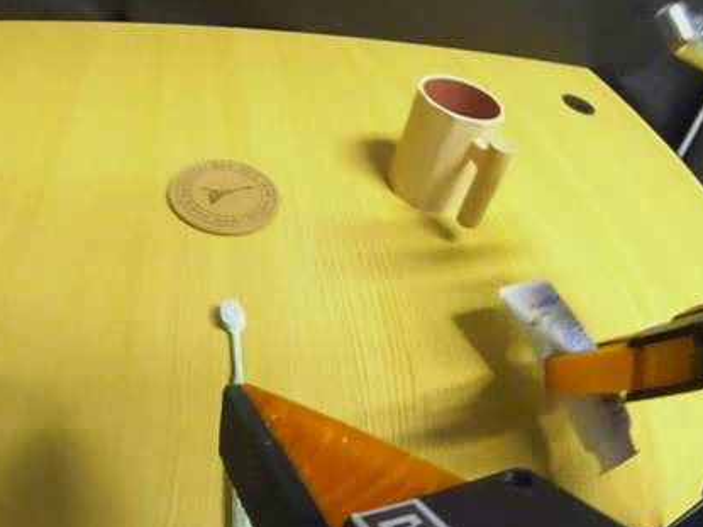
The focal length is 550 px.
### Along the viewing direction, how far away is the counter at (x=33, y=248)? [metres]
0.323

### how far away is the brush at (x=234, y=363) from the camera in this shot
[metres]
0.316

### Say how far the counter at (x=33, y=248) is from the brush at (x=234, y=363). [metres]
0.167

